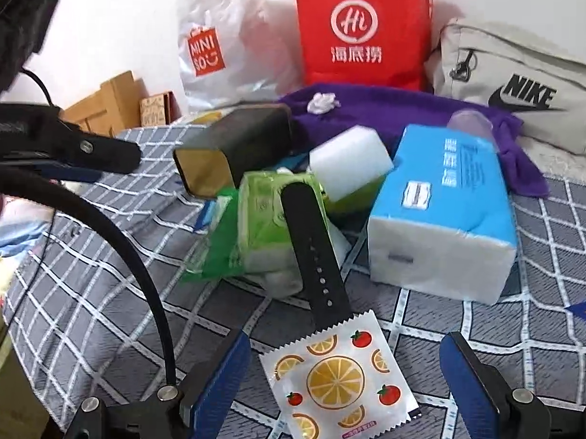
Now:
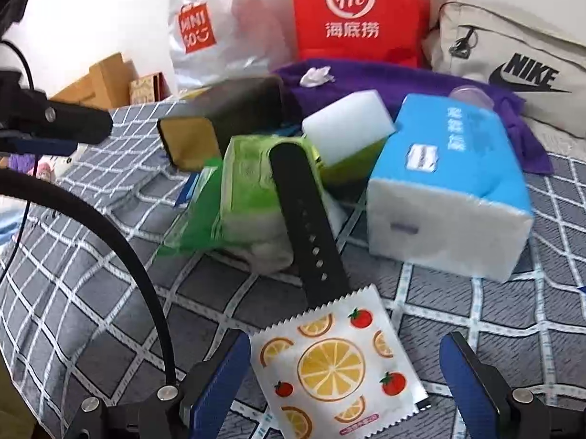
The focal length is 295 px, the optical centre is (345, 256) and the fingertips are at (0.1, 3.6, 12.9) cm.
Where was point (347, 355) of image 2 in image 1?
[349, 370]
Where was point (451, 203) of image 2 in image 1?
[441, 237]
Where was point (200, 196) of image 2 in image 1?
[218, 227]
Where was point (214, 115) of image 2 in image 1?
[227, 147]
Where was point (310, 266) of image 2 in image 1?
[318, 292]
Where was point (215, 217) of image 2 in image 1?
[232, 247]
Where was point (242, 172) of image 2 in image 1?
[256, 207]
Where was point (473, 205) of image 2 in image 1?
[461, 239]
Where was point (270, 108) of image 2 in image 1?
[279, 138]
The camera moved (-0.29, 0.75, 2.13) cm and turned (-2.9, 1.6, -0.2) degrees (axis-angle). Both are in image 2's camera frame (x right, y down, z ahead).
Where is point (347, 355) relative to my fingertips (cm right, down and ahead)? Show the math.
Match in image 1: (349, 370)
Lens distortion: small
With the camera's turn undone = (349, 370) rotated by (2.9, -1.6, 0.2) degrees = (340, 353)
Shift in x = 340 - 347 = -7 px, too small to triangulate
Depth ≈ 12.3 cm
Right of the camera ≈ 0.1 cm
Down from the camera ≈ 4.3 cm
Offset = (right, down, depth) - fingertips = (0.1, 4.3, 12.3) - (0.1, 3.6, 12.9) = (0.0, 0.7, -0.6) cm
Between the fingers? yes
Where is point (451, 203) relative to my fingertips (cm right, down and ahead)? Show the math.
Match in image 1: (441, 237)
Lens distortion: small
With the camera's turn undone = (441, 237) rotated by (2.9, -1.6, 0.2) degrees = (432, 222)
Shift in x = 432 - 451 = -19 px
Pixels from centre = 432 - 345 = 87 px
Depth = (focal length * move right - pixels from centre * move ahead) / shift = (295 * (-0.29) - 87 * 2.13) / (-19) = (-85.55 - 185.31) / (-19) = -270.86 / (-19) = 14.3 cm
Right of the camera ≈ 5.4 cm
Down from the camera ≈ -2.8 cm
Offset = (right, down, depth) - fingertips = (5.4, -2.8, 14.3) - (0.1, 3.6, 12.9) = (5.3, -6.4, 1.4) cm
Between the fingers? no
